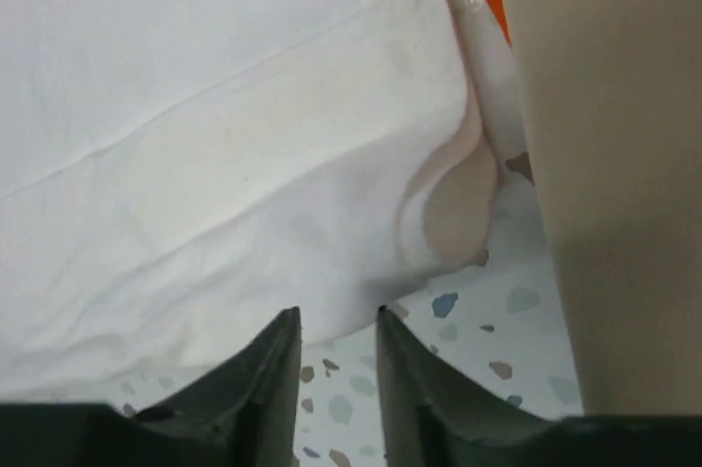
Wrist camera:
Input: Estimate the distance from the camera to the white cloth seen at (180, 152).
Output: 26 cm
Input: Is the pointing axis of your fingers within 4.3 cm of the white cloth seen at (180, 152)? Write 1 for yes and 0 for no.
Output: 0
